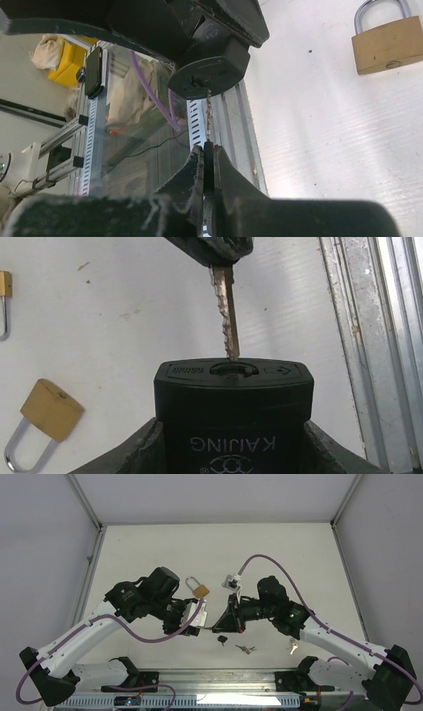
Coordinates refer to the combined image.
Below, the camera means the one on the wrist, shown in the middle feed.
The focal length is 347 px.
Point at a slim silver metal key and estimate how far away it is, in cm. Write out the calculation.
Position in the image: (227, 312)
Edges: (220, 266), (233, 359)
Size in the image = sqrt((233 - 220)^2 + (359 - 266)^2) = 94 px
Real size ≈ 3.4 cm
Depth = focal length * real size / size in the image = 347 * 3.4 / 94 = 12.6 cm
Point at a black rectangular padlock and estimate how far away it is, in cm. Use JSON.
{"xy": [233, 401], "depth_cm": 11.8}
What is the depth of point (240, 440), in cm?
12.5
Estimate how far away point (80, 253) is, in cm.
35.1
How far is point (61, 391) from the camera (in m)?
0.370
